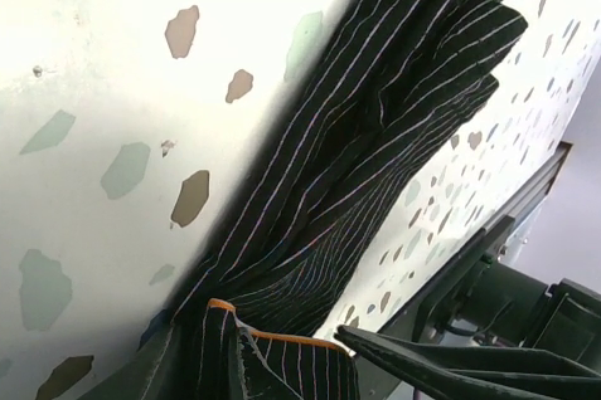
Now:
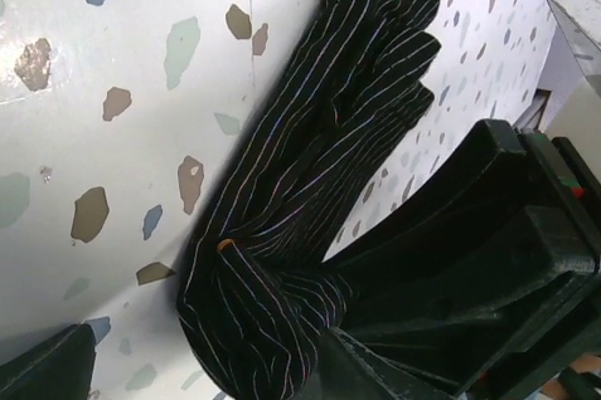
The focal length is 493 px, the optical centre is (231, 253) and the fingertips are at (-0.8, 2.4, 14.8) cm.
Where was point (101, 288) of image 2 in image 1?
[182, 278]
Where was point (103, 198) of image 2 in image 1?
[207, 182]
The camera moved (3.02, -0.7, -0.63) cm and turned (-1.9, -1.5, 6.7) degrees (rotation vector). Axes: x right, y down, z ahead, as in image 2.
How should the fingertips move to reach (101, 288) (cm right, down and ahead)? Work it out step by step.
Same point in image 1: (182, 278)
Lens distortion: small
Without the rotation = (182, 278) rotated by (1.9, 1.5, -6.7) degrees = (197, 266)
Parallax in x = 197 - 101 = 96 px
Pixels from centre = 197 - 231 = -34 px
Depth = (focal length · move right - pixels from centre · move ahead) / parallax = (493 · 3.02 - (-34) · (-0.63)) / 96 = (1488.86 - 21.42) / 96 = 1467.44 / 96 = 15.3 cm
Right of the camera = (x - centre x) · depth / focal length = (101 - 231) · 15.3 / 493 = -4.0 cm
Down from the camera = (y - centre y) · depth / focal length = (288 - 253) · 15.3 / 493 = 1.1 cm
Offset = (right, down, depth) - fingertips = (-4.0, 1.1, 15.3) - (-0.8, 2.4, 14.8) = (-3.2, -1.3, 0.5) cm
Would the fingertips close on that exact spot? maybe
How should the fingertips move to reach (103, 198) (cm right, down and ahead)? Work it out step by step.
Same point in image 1: (207, 182)
Lens distortion: small
Without the rotation = (207, 182) rotated by (1.9, 1.5, -6.7) degrees = (211, 168)
Parallax in x = 211 - 103 = 108 px
Pixels from centre = 211 - 231 = -20 px
Depth = (focal length · move right - pixels from centre · move ahead) / parallax = (493 · 3.02 - (-20) · (-0.63)) / 108 = (1488.86 - 12.6) / 108 = 1476.26 / 108 = 13.7 cm
Right of the camera = (x - centre x) · depth / focal length = (103 - 231) · 13.7 / 493 = -3.6 cm
Down from the camera = (y - centre y) · depth / focal length = (198 - 253) · 13.7 / 493 = -1.5 cm
Offset = (right, down, depth) - fingertips = (-3.6, -1.5, 13.7) - (-0.8, 2.4, 14.8) = (-2.8, -3.9, -1.1) cm
Would the fingertips close on that exact spot? no
